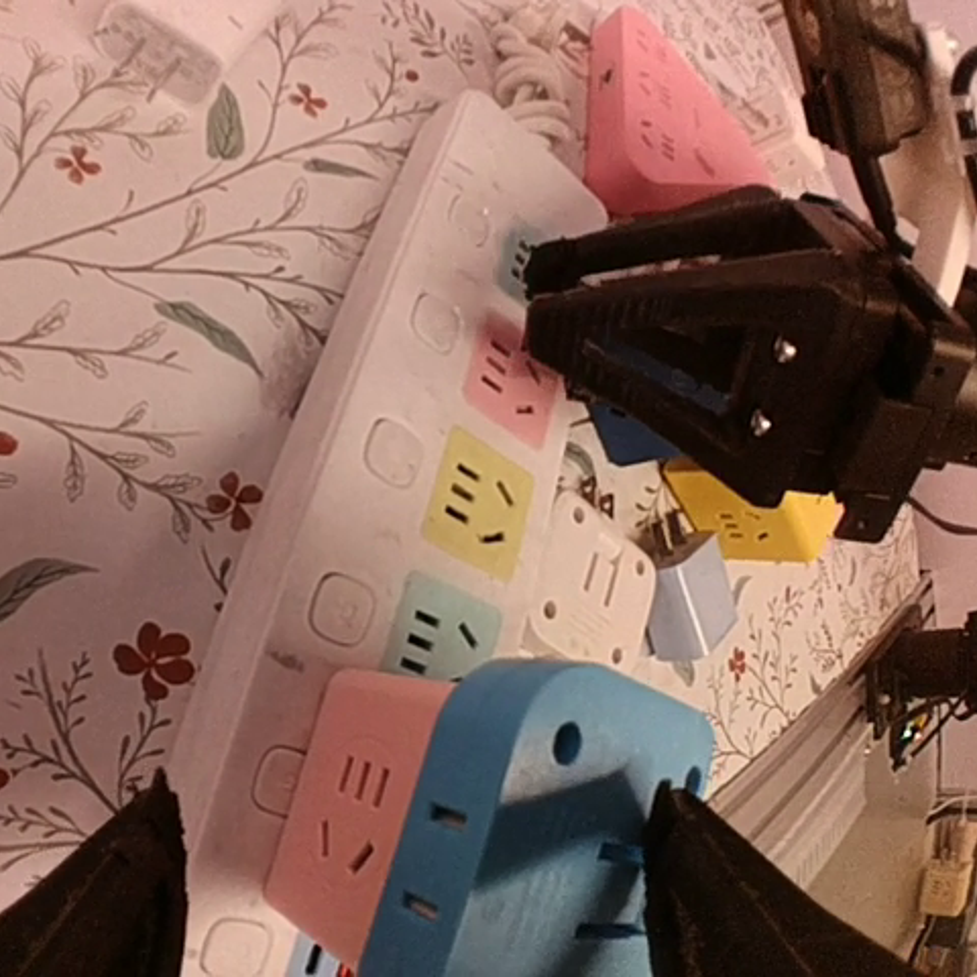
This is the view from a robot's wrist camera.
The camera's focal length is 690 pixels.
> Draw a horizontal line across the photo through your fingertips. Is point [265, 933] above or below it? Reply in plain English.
Point [265, 933] appears below the fingertips in the photo.
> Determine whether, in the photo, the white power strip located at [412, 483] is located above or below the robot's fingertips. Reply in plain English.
The white power strip located at [412, 483] appears above the robot's fingertips in the photo.
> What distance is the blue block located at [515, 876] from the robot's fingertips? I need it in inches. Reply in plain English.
The distance separating the blue block located at [515, 876] from the fingertips is 0.8 in.
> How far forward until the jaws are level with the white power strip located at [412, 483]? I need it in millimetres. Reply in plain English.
Along where the gripper points, the separation between its tips and the white power strip located at [412, 483] is 95 mm.
